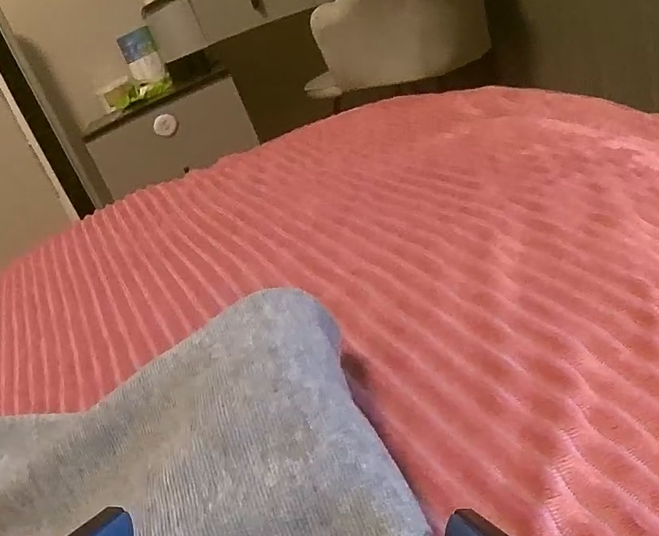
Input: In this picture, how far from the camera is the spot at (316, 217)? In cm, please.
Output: 40.0 cm
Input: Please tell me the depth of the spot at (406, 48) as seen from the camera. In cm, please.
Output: 128.8 cm
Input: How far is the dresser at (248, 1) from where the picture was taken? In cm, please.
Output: 135.0 cm
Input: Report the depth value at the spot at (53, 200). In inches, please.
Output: 68.4 in
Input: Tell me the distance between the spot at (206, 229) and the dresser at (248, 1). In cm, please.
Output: 109.7 cm
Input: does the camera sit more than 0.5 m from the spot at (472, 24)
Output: yes
